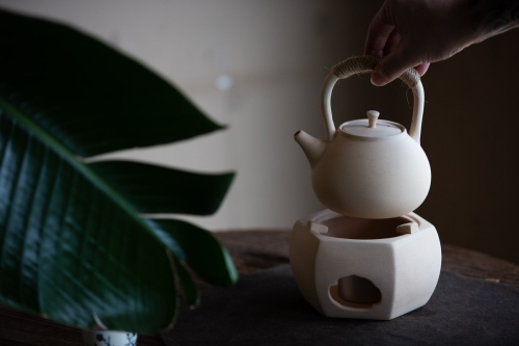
Prompt: For the ceramic kettle located at (367, 154), is its width over 30cm?
Response: No.

Prompt: How far does the kettle lid located at (373, 127) extend at its longest, in centimetres? Number only.
Response: 7.5

Prompt: What's the camera depth reading for the ceramic kettle located at (367, 154), in centimetres? Number only.
Response: 102.4

Prompt: How big is the hexagonal ceramic stove located at (365, 264) along its longest side, in centimetres? Number only.
Response: 17.3

Prompt: i need the depth for the hexagonal ceramic stove located at (365, 264)
Give it in centimetres. Number only.
Response: 103.5

